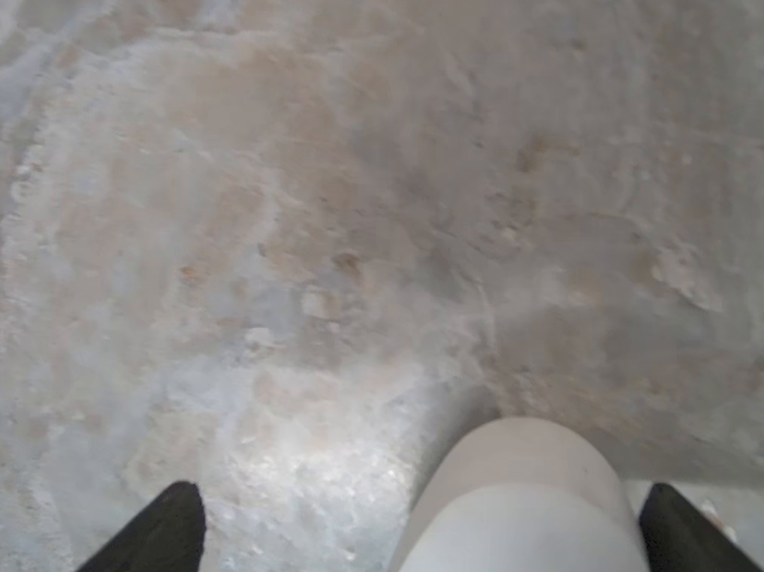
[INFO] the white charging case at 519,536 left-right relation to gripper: Right.
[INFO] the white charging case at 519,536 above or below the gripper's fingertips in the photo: Below.
